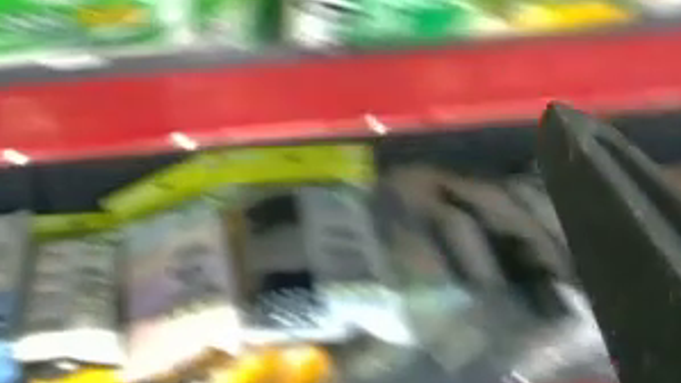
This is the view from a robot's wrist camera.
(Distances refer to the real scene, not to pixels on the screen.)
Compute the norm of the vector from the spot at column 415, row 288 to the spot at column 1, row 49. About 65.7cm
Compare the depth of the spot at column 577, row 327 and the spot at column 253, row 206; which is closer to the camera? The spot at column 253, row 206
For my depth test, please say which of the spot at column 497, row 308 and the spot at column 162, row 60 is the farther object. The spot at column 497, row 308
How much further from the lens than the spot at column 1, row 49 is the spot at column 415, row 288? About 57.9cm
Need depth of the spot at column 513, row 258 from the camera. About 102.8cm
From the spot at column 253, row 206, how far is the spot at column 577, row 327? About 44.7cm
